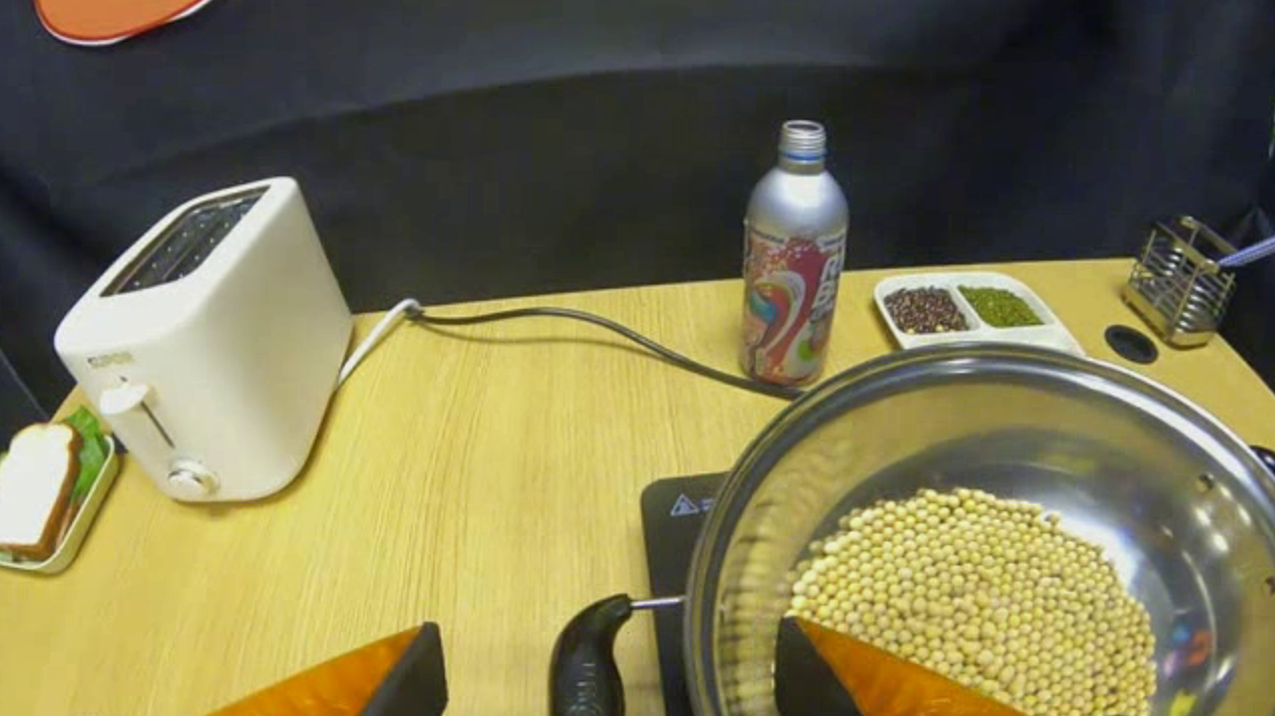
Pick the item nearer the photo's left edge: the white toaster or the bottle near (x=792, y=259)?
the white toaster
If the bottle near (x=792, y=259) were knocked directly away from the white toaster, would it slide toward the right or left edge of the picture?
right
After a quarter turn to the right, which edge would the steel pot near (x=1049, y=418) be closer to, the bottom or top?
bottom
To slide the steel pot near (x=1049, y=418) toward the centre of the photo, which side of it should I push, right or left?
right
